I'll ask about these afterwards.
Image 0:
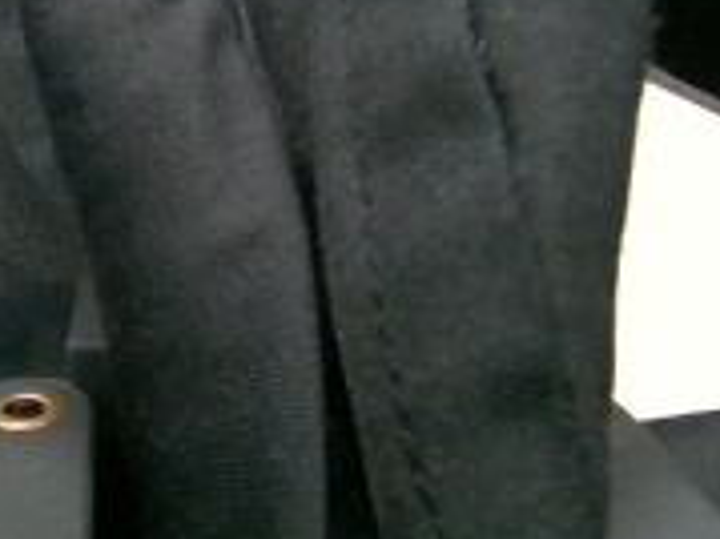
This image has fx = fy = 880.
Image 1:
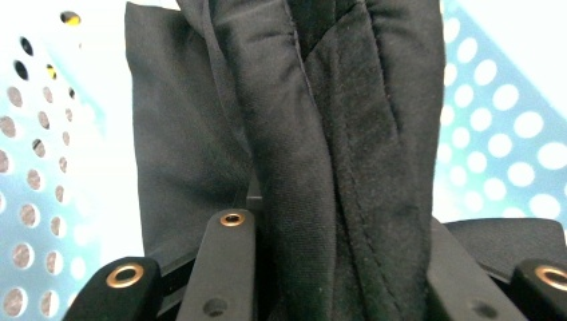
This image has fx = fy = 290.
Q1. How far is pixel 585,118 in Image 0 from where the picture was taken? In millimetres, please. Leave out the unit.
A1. 66

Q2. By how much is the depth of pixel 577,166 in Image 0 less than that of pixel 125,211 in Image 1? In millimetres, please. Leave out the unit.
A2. 86

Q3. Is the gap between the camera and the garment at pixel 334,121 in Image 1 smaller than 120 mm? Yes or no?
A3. yes

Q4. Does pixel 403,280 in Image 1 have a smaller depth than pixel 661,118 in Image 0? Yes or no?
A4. yes

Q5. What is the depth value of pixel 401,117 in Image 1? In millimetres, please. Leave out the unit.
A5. 64

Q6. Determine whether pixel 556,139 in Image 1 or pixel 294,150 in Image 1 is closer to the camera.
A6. pixel 294,150 in Image 1

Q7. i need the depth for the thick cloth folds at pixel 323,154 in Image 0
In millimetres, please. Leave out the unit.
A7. 68

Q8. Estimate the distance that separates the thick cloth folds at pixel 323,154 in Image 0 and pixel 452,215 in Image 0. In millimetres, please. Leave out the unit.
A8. 11

